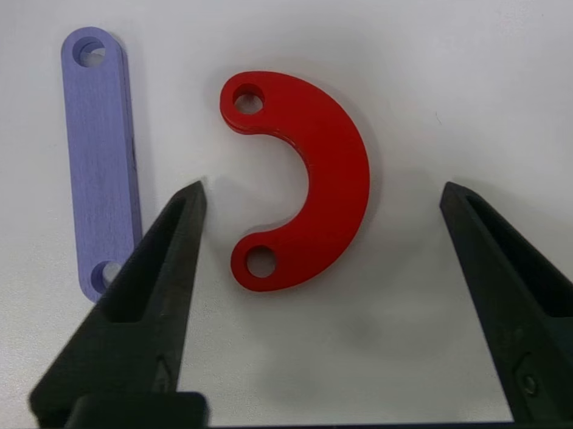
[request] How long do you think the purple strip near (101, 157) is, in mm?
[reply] 74 mm.
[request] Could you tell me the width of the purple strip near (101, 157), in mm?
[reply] 19 mm.
